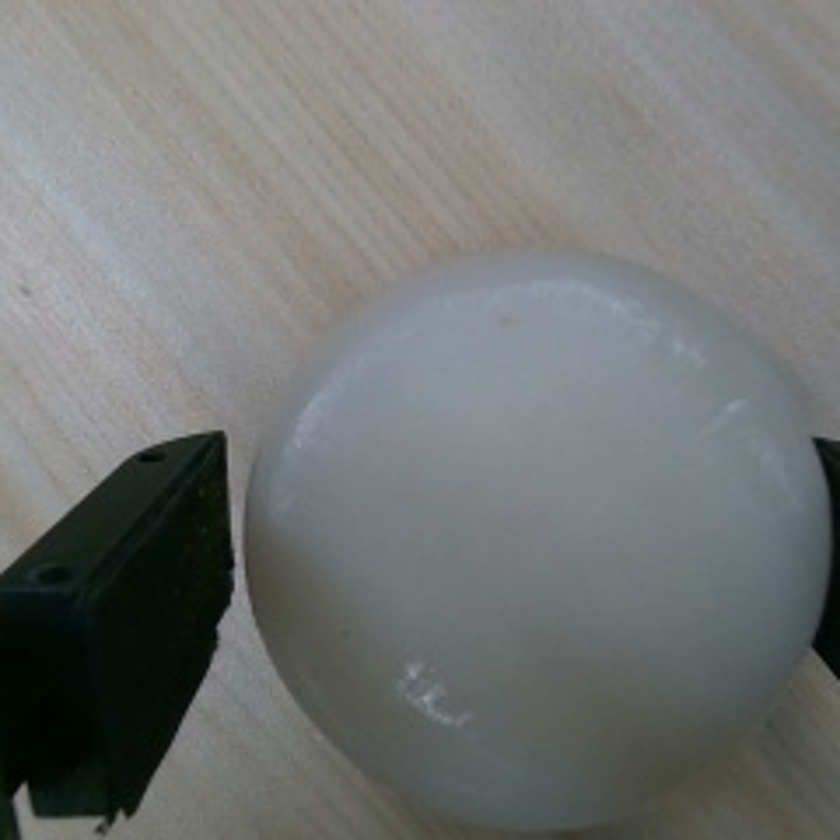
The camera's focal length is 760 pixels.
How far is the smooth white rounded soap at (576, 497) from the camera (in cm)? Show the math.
Physical size ≈ 5.6 cm
Edges: (334, 740), (740, 334)
Size in the image = √((740 - 334)² + (740 - 334)²) = 574 px
Distance from the camera = focal length × physical size / size in the image = 760 × 5.6 / 574 = 7.4 cm
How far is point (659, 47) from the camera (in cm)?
10.9
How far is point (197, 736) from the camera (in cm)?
12.0
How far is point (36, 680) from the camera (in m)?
0.06
